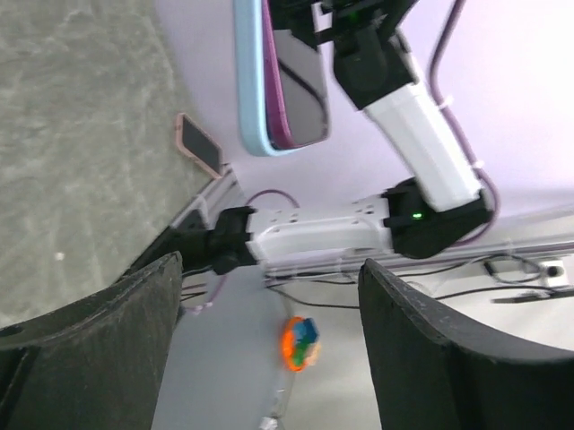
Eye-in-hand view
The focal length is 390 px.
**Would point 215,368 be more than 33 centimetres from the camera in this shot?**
yes

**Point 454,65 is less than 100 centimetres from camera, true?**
yes

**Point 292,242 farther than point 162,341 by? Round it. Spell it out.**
forty-two centimetres

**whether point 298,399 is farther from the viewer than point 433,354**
yes

